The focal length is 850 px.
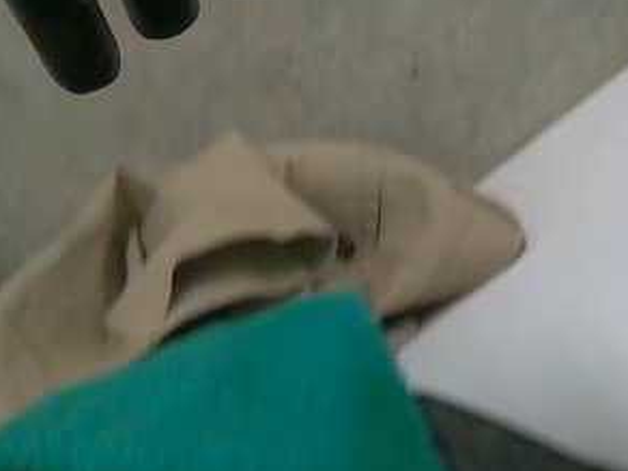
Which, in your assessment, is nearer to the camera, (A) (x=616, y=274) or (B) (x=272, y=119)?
(A) (x=616, y=274)

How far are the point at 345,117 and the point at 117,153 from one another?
176 millimetres

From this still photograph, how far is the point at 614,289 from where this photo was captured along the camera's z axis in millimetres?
405

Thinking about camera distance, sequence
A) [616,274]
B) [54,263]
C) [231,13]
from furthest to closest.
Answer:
[231,13], [54,263], [616,274]

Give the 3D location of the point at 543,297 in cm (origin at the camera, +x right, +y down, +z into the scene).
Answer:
(12.4, 3.4, 44.7)

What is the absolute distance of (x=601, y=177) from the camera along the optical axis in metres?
0.518

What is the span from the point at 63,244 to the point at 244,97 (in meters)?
0.215

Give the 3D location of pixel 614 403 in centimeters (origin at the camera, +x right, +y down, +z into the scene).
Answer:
(12.5, 7.0, 33.7)

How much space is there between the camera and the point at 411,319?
1.746 feet

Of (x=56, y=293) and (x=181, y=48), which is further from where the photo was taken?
(x=181, y=48)

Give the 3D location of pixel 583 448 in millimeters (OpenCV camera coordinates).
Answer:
(109, 86, 329)

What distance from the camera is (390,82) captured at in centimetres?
65.0

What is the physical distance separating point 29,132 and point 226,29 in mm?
168

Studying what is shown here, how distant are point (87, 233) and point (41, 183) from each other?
0.634ft

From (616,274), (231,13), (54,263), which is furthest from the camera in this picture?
(231,13)

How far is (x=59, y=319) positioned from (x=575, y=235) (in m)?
0.290

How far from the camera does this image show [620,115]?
57.6 centimetres

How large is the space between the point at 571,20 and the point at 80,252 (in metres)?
0.399

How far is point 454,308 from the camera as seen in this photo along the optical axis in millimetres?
511

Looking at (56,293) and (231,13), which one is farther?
(231,13)

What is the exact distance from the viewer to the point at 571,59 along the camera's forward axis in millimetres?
645

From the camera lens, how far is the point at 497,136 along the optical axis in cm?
66.4

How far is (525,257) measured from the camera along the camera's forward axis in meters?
0.504
